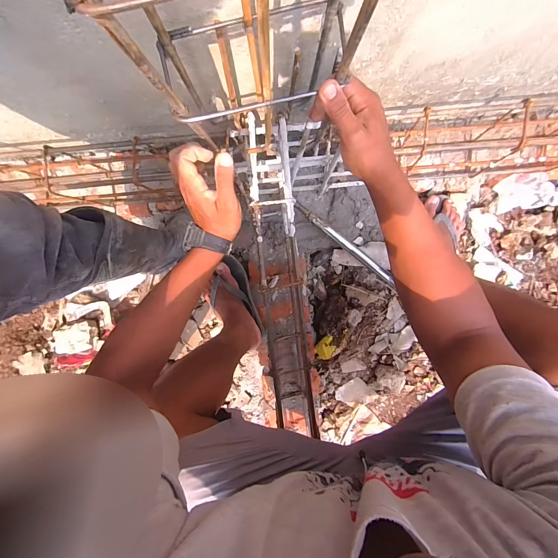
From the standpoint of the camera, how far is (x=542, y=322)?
384mm

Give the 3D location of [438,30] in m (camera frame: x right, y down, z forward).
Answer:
(0.217, -0.338, 0.399)

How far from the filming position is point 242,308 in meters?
0.759

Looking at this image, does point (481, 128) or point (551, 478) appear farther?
point (481, 128)

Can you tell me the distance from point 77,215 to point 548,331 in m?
0.675

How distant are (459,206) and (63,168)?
1011 mm

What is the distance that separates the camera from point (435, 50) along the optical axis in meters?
0.448

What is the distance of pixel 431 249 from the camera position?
354 millimetres

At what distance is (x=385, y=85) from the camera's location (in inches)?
20.95

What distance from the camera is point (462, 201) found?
2.436 feet

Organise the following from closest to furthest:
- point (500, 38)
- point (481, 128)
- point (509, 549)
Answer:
1. point (509, 549)
2. point (500, 38)
3. point (481, 128)

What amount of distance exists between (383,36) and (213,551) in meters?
0.578

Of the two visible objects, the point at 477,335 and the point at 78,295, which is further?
the point at 78,295

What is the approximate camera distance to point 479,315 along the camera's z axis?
1.133ft

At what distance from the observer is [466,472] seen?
11.09 inches

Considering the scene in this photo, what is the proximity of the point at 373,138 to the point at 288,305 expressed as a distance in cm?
52.3

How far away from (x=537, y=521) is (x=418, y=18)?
521 mm

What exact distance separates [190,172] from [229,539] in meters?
0.369

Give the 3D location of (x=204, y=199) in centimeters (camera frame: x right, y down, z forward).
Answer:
(-9.7, -10.5, 38.7)

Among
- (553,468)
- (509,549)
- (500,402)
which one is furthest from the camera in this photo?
(500,402)

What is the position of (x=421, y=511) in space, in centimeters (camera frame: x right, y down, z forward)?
(11.9, 19.3, 24.5)

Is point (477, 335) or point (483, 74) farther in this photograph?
point (483, 74)

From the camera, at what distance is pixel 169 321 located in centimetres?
39.2
